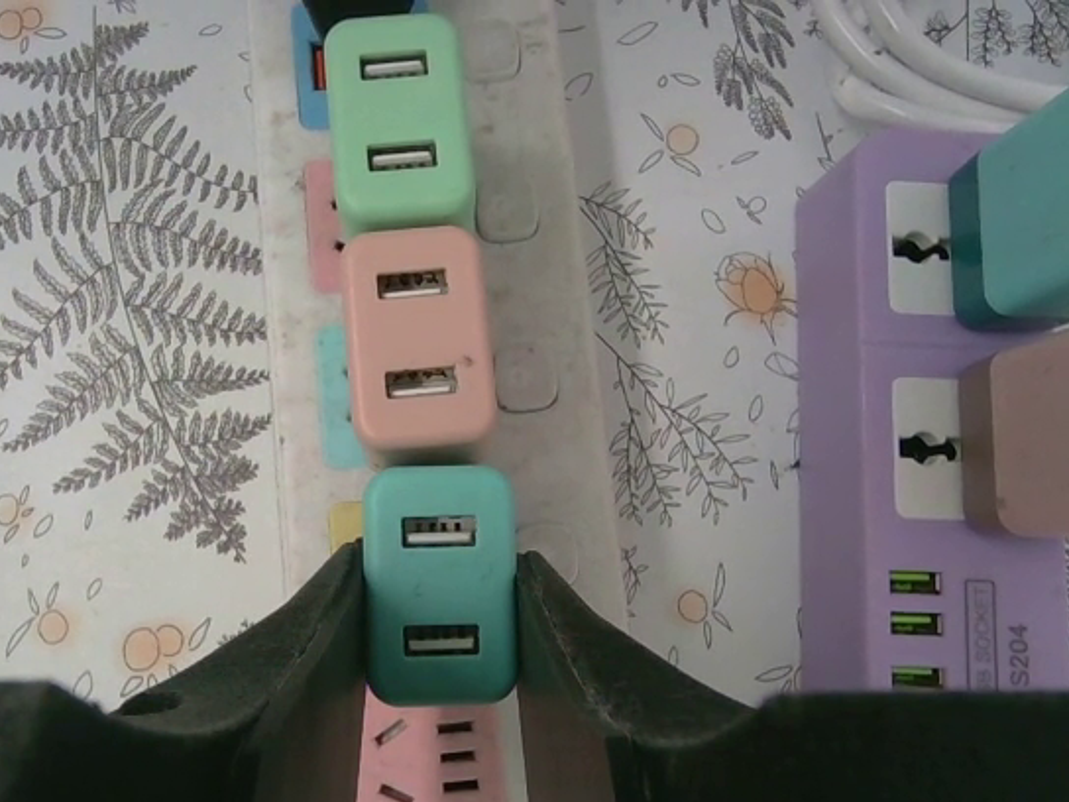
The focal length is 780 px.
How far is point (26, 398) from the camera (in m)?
0.21
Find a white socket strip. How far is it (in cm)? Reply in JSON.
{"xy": [551, 437], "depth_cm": 18.0}
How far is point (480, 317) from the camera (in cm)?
13.7
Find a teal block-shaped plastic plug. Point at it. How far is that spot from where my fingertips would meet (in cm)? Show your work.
Where the fingertips would meet: pixel (442, 568), depth: about 14.9 cm
Teal block-shaped plastic plug: pixel (441, 529), depth: about 13.1 cm
Ahead = object depth - fingertip depth = 13.1 - 14.9 = -1.8 cm
Right of the fingertips: about 0.0 cm
Down from the fingertips: about -0.9 cm
Total distance = sqrt(ahead^2 + right^2 + down^2) = sqrt((-1.8)^2 + 0.0^2 + (-0.9)^2) = 2.0 cm
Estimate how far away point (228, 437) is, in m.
0.21
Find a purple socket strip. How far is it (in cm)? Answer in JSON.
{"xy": [912, 604], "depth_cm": 17.8}
